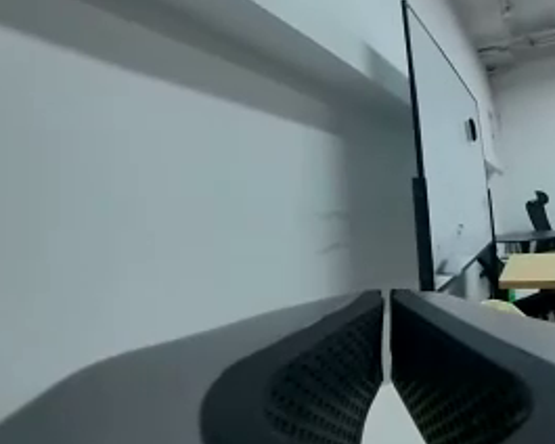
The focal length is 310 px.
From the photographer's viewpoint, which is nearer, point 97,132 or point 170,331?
point 97,132

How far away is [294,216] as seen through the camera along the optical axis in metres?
0.890

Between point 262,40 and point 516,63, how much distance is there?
16.628 ft

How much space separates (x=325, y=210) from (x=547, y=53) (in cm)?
501.4

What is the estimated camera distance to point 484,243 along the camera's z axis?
143.7 cm

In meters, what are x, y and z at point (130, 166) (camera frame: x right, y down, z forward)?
(-0.267, -0.088, 0.580)

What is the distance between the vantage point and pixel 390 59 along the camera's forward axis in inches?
40.88

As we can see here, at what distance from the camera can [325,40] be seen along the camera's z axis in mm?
722

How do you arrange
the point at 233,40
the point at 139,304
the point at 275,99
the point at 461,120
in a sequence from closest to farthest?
the point at 139,304
the point at 233,40
the point at 275,99
the point at 461,120

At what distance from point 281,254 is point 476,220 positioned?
3.175 ft

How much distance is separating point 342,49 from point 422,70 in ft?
0.924

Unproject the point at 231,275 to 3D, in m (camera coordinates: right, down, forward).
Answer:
(-0.102, 0.118, 0.744)

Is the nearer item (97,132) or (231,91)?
(97,132)

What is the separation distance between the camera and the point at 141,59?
568 mm

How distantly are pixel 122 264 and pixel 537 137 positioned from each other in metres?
5.098

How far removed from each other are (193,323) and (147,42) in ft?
1.819

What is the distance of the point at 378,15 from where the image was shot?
988mm

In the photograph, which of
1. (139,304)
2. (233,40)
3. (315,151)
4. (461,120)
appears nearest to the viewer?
(139,304)

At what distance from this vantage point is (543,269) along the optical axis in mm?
1172

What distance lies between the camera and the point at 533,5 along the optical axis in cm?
228.8

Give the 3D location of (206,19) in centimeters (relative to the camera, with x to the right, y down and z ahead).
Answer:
(-18.2, -42.6, 62.2)

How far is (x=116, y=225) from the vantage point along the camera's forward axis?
1.859ft

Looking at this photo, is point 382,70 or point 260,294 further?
point 382,70
